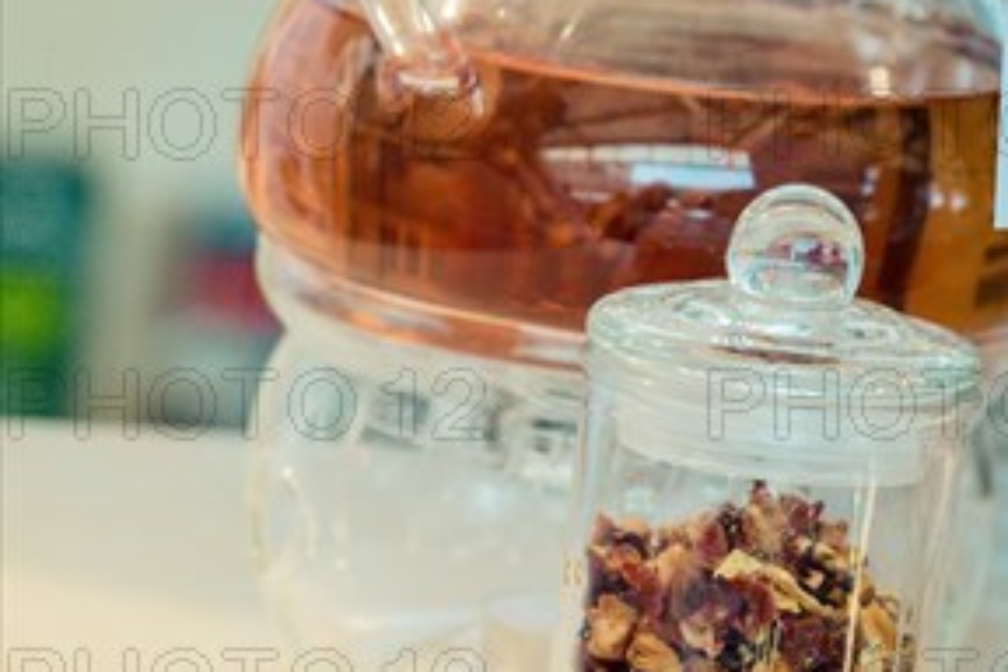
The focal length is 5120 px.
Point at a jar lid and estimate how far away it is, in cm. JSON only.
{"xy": [785, 351], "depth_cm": 80.8}
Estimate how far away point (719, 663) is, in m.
0.799
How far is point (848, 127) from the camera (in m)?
0.906
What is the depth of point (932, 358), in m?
0.816
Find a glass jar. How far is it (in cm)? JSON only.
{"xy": [747, 621], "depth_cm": 79.9}
